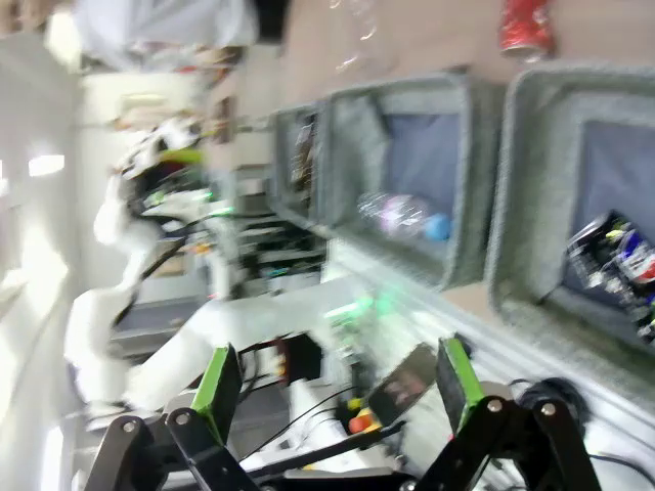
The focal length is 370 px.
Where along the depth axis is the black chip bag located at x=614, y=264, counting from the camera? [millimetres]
234
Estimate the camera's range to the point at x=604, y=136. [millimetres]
250
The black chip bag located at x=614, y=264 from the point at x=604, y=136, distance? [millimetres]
114
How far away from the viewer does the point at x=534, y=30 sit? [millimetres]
270
